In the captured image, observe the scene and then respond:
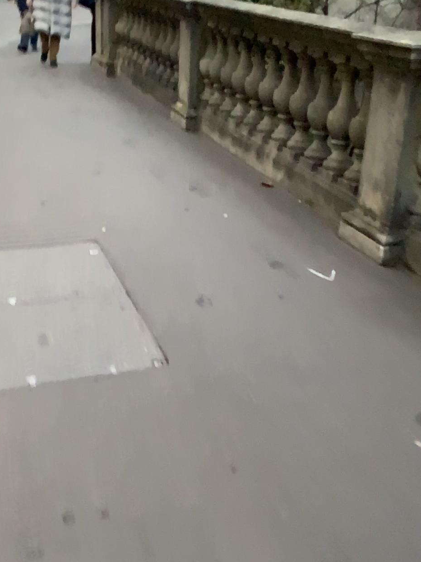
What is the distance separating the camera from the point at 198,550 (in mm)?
1813

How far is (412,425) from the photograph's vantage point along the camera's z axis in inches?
93.1

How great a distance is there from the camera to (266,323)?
9.81 feet

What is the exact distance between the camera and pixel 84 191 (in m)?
4.53

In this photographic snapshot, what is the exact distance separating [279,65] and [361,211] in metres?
1.51

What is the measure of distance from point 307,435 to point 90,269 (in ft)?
5.19

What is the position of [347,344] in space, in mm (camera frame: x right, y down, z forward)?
(546, 250, 2855)

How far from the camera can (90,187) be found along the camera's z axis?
459 centimetres

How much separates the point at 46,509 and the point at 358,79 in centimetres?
296

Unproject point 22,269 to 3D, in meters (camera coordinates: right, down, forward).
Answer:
(-0.91, -0.06, 3.45)

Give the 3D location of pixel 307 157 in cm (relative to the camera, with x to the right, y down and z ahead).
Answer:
(62, -79, 466)

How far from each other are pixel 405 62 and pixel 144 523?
8.13 ft

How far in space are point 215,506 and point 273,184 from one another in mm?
3114

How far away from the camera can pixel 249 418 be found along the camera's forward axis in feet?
7.76

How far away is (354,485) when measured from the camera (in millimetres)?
2071

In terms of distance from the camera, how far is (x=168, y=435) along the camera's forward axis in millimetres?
2261

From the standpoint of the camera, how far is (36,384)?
2502 mm
